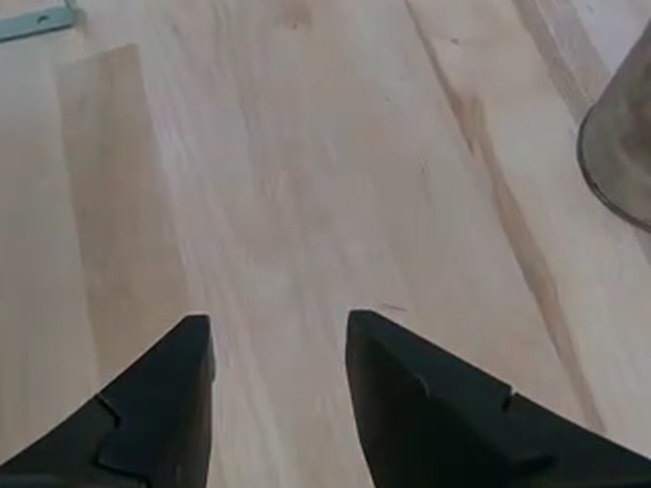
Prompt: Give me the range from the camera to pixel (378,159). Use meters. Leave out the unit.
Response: 0.310

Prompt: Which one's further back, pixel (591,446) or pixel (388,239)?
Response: pixel (388,239)

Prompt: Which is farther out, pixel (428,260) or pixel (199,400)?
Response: pixel (428,260)

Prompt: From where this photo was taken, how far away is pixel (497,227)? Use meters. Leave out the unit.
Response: 0.296

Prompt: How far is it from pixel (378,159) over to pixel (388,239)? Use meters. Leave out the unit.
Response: 0.040

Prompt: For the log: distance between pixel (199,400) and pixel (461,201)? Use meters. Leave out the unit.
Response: 0.234

